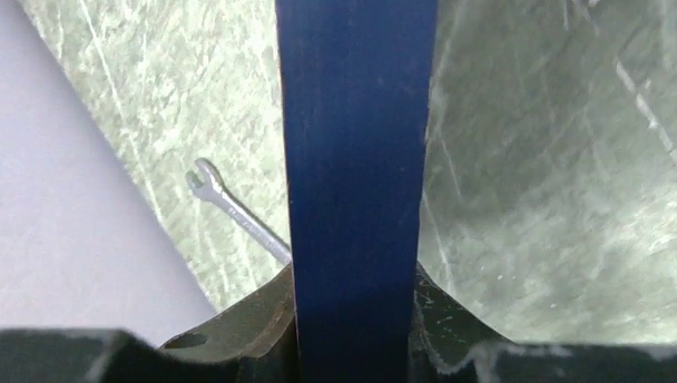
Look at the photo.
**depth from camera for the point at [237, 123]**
477 millimeters.

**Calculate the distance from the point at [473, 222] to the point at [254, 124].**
226 millimeters.

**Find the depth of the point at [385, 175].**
88 millimeters.

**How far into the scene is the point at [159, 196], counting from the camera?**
587 millimeters.

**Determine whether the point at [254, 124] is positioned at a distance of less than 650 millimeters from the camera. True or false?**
True.

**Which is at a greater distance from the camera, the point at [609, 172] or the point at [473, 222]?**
The point at [473, 222].

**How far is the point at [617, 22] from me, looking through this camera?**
273 millimeters.

